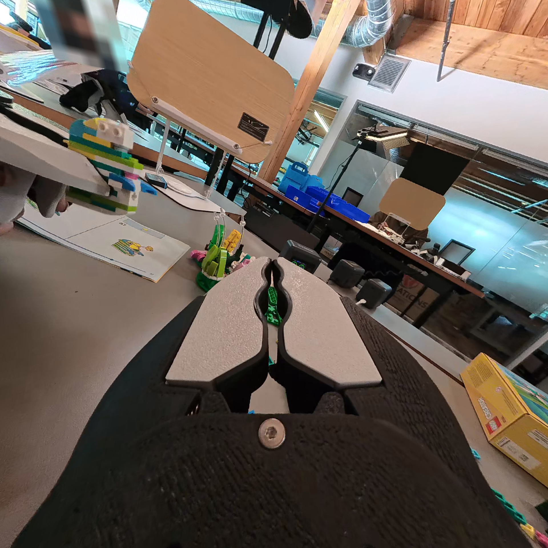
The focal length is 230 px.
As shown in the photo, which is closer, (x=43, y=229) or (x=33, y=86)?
(x=43, y=229)

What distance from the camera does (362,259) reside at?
1.859m

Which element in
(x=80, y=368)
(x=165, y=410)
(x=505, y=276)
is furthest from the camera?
(x=505, y=276)

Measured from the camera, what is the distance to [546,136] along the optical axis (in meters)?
2.633

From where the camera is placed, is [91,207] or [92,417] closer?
[92,417]

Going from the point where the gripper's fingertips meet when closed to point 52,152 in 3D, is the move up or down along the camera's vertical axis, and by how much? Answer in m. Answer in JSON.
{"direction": "up", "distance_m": 0.056}

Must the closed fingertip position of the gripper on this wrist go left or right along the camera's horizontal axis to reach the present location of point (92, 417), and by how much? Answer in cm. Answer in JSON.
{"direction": "left", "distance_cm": 4.4}

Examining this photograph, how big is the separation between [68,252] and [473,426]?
52.9cm

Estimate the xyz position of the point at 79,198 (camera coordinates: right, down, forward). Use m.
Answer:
(-0.120, -0.047, 0.141)

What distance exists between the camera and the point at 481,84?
9.325 ft

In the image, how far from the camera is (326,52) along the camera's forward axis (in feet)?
8.163

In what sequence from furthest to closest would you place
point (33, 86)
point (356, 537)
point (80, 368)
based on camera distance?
point (33, 86)
point (80, 368)
point (356, 537)

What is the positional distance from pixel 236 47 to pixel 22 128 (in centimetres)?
59.7

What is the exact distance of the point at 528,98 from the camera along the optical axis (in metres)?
2.665

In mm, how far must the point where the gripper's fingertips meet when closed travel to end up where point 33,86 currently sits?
948

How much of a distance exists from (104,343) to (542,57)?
4594 mm

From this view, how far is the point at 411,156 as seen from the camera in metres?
1.389

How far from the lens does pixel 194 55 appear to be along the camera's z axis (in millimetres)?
512

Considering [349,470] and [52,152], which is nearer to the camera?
[349,470]

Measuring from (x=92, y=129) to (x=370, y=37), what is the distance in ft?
12.230

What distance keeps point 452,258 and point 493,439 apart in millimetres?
2444

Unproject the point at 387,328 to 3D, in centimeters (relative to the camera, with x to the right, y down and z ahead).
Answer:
(24.0, 11.5, 48.5)

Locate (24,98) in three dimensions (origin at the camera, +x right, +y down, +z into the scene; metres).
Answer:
(-0.490, -0.345, 0.451)

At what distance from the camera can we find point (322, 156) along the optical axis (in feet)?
12.728

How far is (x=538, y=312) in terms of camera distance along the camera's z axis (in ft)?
9.347

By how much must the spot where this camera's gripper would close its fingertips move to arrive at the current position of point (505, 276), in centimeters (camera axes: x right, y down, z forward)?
(297.3, 4.7, 281.0)

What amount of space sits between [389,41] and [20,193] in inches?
189.49
